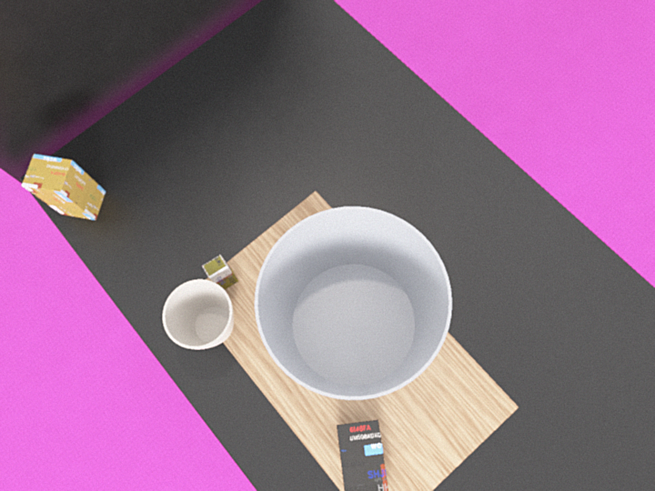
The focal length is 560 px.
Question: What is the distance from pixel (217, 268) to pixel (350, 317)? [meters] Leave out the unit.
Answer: 0.18

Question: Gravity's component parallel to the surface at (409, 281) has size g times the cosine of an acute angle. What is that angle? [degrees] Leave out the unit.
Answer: 11

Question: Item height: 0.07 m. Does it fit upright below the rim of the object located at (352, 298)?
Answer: Yes

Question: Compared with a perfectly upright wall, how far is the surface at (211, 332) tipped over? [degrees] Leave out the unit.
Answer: 90

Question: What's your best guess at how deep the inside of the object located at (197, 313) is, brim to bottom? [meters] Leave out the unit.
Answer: 0.08

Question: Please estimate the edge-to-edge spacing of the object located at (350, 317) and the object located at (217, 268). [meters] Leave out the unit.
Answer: 0.07

